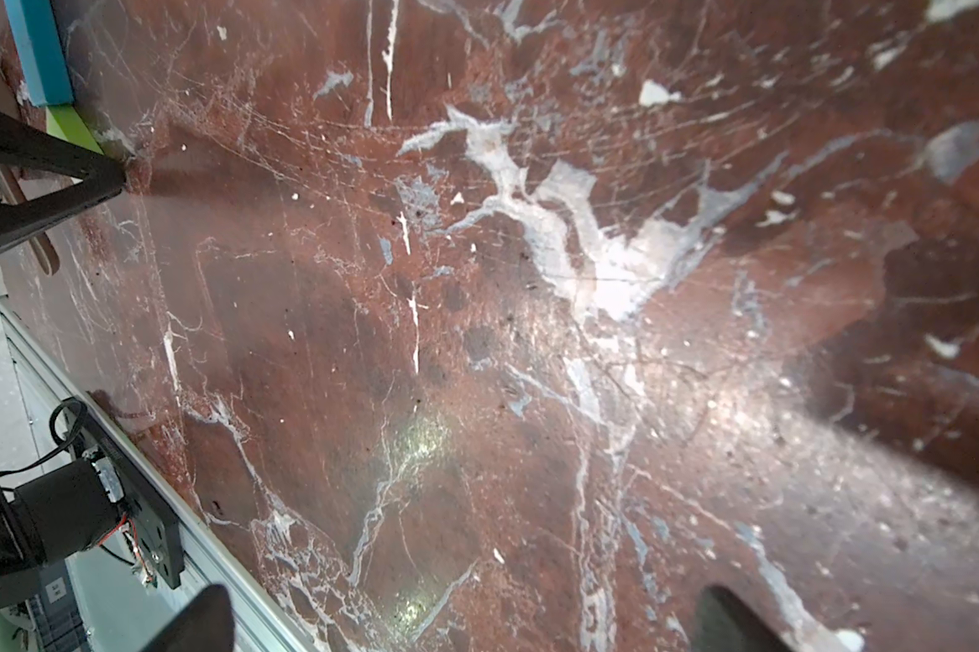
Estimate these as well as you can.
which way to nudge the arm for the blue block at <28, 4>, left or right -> left
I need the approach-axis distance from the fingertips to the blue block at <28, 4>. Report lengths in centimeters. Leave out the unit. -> 27.8
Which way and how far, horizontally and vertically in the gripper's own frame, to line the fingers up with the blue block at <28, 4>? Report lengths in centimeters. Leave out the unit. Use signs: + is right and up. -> [-24.0, 7.8]
